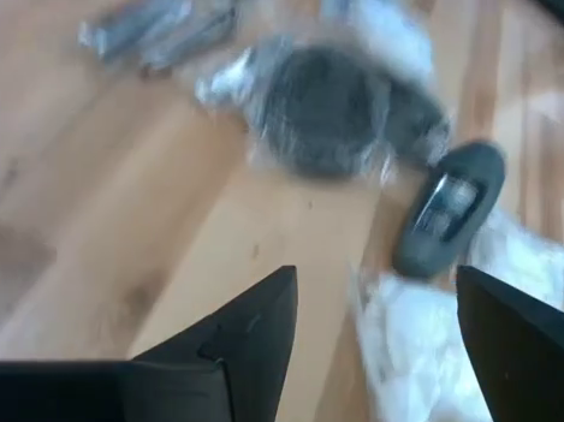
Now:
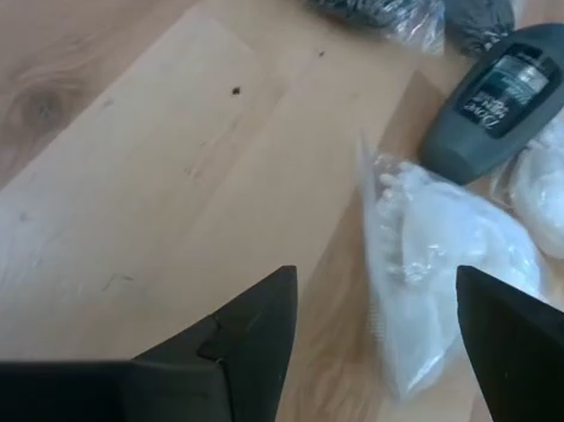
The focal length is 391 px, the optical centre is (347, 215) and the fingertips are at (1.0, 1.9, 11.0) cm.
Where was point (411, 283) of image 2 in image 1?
[397, 369]
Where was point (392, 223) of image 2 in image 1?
[378, 324]
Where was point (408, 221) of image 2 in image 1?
[389, 321]
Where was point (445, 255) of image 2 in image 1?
[419, 344]
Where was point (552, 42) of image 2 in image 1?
[474, 163]
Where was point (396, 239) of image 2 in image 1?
[382, 336]
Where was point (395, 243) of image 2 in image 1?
[381, 339]
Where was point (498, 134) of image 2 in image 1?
[447, 238]
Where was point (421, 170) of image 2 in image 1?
[394, 278]
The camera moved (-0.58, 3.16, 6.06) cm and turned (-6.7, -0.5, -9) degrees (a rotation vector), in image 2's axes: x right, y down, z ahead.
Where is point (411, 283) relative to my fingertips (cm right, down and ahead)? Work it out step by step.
Same point in image 1: (397, 369)
Lens distortion: small
With the camera's turn undone = (397, 369) rotated by (6.7, 0.5, 9) degrees = (378, 324)
Disparity in y = 324 - 283 = 41 px
Pixels from centre = 324 - 215 = 109 px
Depth = (focal length · move down - pixels from centre · move ahead) / disparity = (391 · 3.16 - 109 · 6.06) / 41 = (1235.56 - 660.54) / 41 = 575.02 / 41 = 14.0 cm
Right of the camera = (x - centre x) · depth / focal length = (411 - 347) · 14.0 / 391 = 2.3 cm
Down from the camera = (y - centre y) · depth / focal length = (283 - 215) · 14.0 / 391 = 2.4 cm
Offset = (right, down, depth) - fingertips = (2.3, 2.4, 14.0) - (1.0, 1.9, 11.0) = (1.3, 0.5, 3.0) cm
Is that point where the fingertips would close? no
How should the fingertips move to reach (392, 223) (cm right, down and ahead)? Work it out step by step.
Same point in image 1: (378, 324)
Lens distortion: small
With the camera's turn undone = (378, 324) rotated by (6.7, 0.5, 9) degrees = (367, 280)
Disparity in y = 280 - 223 = 57 px
Pixels from centre = 280 - 215 = 65 px
Depth = (focal length · move down - pixels from centre · move ahead) / disparity = (391 · 3.16 - 65 · 6.06) / 57 = (1235.56 - 393.9) / 57 = 841.66 / 57 = 14.8 cm
Right of the camera = (x - centre x) · depth / focal length = (392 - 347) · 14.8 / 391 = 1.7 cm
Down from the camera = (y - centre y) · depth / focal length = (223 - 215) · 14.8 / 391 = 0.3 cm
Offset = (right, down, depth) - fingertips = (1.7, 0.3, 14.8) - (1.0, 1.9, 11.0) = (0.7, -1.6, 3.8) cm
Is that point where the fingertips would close? no
